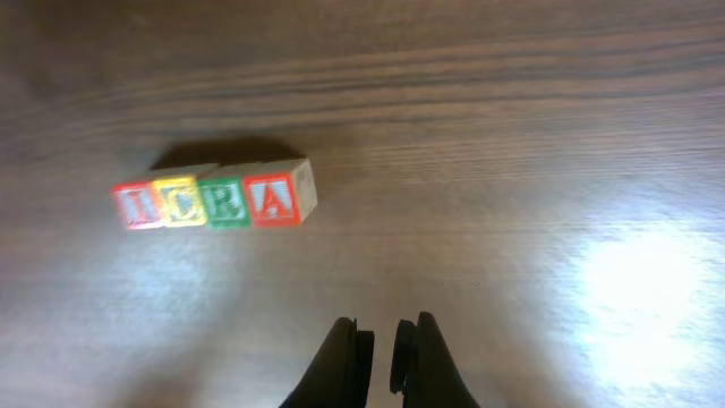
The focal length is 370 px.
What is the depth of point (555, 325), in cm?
23.2
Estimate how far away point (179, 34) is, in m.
0.21
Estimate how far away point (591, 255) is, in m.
0.21
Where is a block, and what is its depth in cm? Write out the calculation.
Location: (280, 192)
Edges: (249, 199), (313, 188)
Apparent size = √((313 − 249)² + (199 − 188)²) = 65 px
Actual size ≈ 3.8 cm
Depth = focal length × actual size / apparent size = 370 × 3.8 / 65 = 21.6 cm
